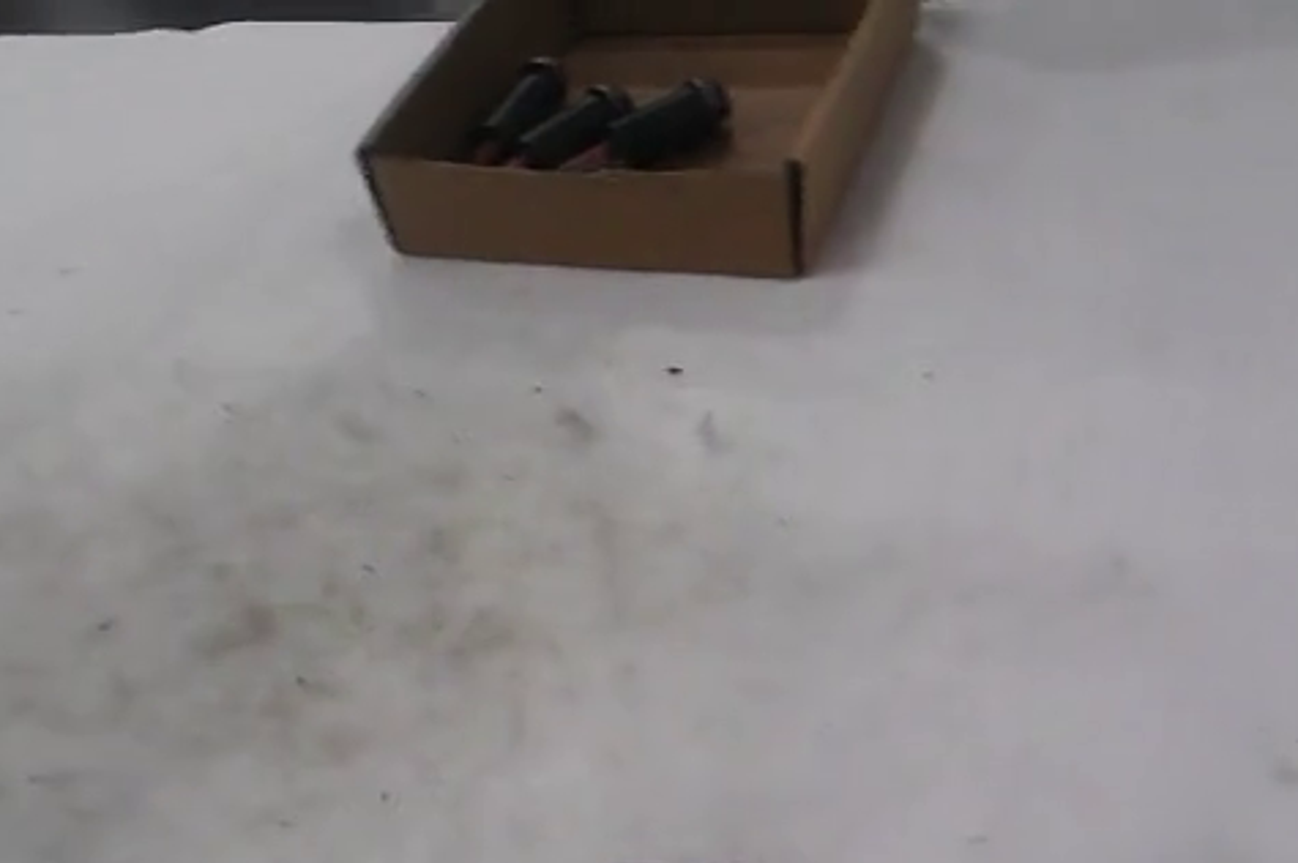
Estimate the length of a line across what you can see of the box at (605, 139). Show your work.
Real size ≈ 16.4 cm
Opposite edges: (364, 139), (870, 139)
Size in pixels = 870 - 364 = 506 px
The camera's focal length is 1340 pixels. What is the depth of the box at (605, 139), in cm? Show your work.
Depth = focal length × real size / size in pixels = 1340 × 16.4 / 506 = 43.4 cm
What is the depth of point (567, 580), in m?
0.34
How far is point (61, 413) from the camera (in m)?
0.42
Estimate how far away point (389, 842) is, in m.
0.30
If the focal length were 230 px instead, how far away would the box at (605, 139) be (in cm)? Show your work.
Depth = focal length × real size / size in pixels = 230 × 16.4 / 506 = 7.5 cm
